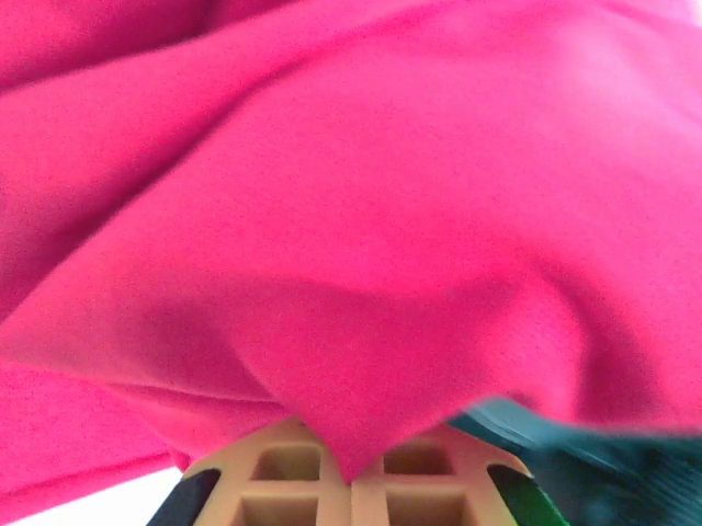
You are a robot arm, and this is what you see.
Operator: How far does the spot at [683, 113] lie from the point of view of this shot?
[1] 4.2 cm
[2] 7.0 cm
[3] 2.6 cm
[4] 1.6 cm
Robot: [2] 7.0 cm
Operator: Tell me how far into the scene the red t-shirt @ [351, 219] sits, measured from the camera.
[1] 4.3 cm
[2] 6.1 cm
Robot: [2] 6.1 cm
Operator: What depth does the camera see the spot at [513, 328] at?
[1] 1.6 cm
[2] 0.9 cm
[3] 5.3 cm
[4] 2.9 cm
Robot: [3] 5.3 cm
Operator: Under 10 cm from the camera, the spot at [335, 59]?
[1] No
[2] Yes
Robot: [2] Yes
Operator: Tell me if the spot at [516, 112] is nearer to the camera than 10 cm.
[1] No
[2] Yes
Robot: [2] Yes
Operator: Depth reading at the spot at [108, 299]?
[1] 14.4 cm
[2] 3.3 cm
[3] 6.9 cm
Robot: [3] 6.9 cm
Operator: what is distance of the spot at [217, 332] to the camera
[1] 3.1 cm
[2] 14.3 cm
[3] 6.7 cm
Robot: [3] 6.7 cm
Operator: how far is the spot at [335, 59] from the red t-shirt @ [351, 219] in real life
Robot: 2.7 cm
